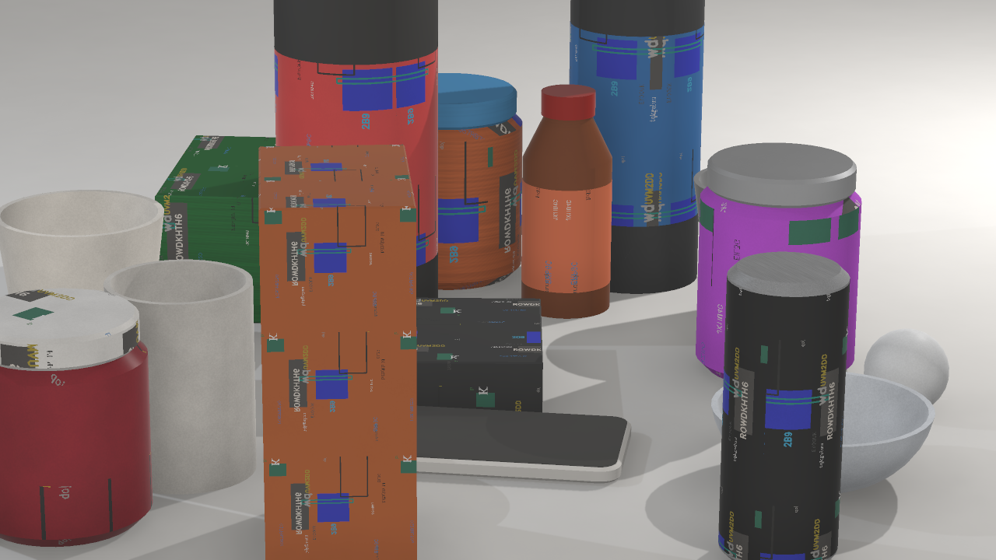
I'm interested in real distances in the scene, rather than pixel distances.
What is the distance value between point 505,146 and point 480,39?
637 millimetres

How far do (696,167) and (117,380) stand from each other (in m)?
0.479

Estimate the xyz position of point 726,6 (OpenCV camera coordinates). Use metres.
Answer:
(0.189, -0.226, 2.372)

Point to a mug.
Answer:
(196,370)

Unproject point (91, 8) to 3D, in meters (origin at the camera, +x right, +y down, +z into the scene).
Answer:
(-0.333, -0.223, 2.350)

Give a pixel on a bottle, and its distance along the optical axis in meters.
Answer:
(567,208), 1.573 meters

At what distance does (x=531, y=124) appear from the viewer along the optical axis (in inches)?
78.69

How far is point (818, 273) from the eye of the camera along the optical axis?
4.038ft

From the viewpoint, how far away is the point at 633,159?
5.288 ft

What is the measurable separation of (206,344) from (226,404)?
3.3 centimetres

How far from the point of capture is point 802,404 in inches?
48.46

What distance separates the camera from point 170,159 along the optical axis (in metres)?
1.905

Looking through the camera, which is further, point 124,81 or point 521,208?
point 124,81

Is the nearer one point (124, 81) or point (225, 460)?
point (225, 460)

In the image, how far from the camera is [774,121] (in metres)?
2.011

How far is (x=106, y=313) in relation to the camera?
4.217ft

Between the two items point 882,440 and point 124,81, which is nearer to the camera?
point 882,440

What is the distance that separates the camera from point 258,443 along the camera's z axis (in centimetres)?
140.6

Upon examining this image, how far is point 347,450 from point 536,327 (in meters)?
0.295
